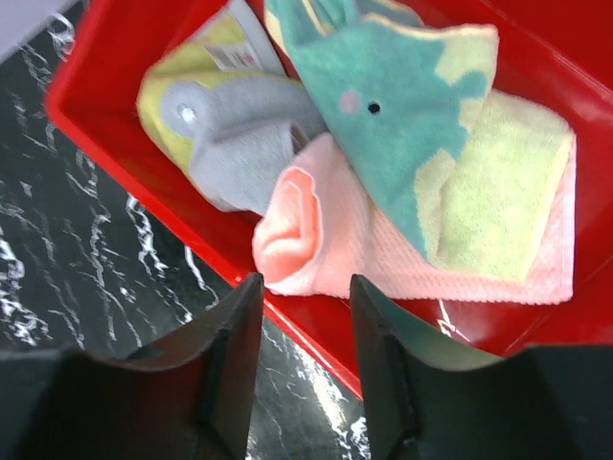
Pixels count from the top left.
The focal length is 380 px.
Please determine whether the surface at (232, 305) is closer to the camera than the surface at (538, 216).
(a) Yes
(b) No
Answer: (a) Yes
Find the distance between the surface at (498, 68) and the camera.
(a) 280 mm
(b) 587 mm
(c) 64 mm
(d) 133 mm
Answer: (a) 280 mm
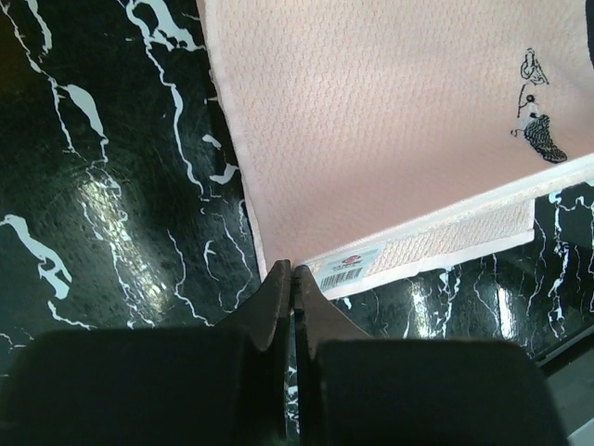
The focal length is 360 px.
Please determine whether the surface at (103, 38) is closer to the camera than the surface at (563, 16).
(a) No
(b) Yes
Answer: (b) Yes
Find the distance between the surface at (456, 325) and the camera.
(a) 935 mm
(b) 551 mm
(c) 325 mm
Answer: (c) 325 mm
